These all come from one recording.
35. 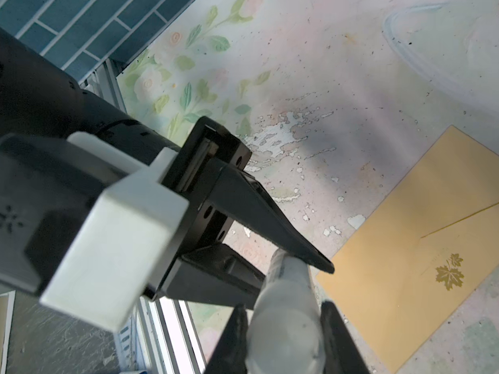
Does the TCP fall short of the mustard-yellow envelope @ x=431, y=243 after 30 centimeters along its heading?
no

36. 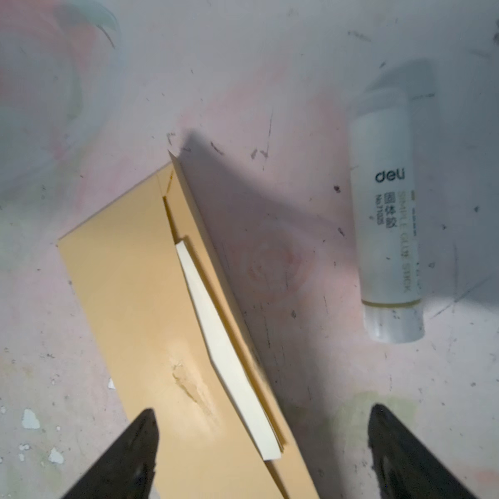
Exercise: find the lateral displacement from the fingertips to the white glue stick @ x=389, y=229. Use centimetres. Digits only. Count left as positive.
-5.4

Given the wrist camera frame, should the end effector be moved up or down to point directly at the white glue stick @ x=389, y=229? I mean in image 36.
up

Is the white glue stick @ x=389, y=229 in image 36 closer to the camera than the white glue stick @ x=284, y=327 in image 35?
no

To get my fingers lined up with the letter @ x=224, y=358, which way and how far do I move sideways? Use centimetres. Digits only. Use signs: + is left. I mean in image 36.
+1.9

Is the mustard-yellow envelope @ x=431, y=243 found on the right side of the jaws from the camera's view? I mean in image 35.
yes

